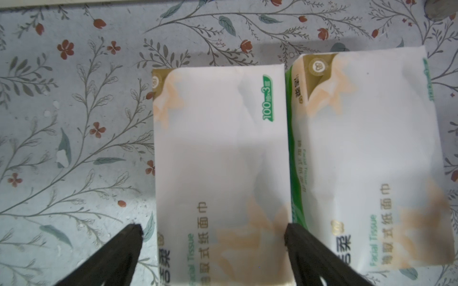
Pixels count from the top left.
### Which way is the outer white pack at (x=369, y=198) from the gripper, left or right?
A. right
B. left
A. right

